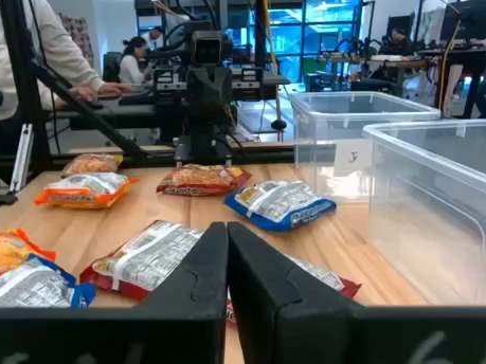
<question>After turning this image a quarter turn clockwise, is the blue packet at pixel 280,204 below or above the orange-edged packet at pixel 87,190?</question>
<answer>below</answer>
<question>Sweeping the blue packet at pixel 280,204 closer to the orange-edged packet at pixel 87,190: fingers go on which side of the blue packet at pixel 280,204, left or right, in the camera view?</question>
<answer>right</answer>
